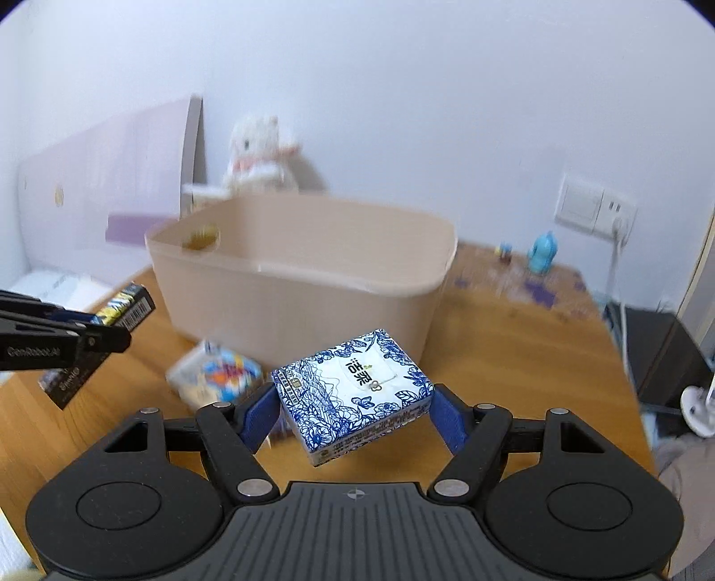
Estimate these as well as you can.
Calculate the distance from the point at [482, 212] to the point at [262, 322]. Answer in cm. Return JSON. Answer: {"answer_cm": 48.7}
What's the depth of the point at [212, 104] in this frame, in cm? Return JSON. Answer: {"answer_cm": 61.4}
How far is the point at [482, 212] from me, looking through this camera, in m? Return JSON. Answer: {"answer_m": 0.579}
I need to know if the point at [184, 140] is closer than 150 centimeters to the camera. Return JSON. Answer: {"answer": true}
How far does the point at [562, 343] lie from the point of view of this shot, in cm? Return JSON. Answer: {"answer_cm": 36.4}
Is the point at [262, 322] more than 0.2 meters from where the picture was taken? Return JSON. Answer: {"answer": true}
